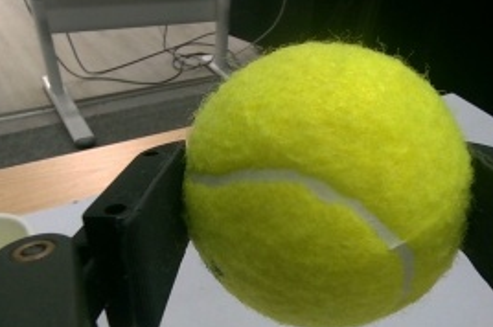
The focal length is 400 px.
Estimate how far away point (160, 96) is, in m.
1.852
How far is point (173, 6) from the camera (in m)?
1.722
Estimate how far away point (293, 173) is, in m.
0.079
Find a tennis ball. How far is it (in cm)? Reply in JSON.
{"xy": [330, 169], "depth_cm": 7.8}
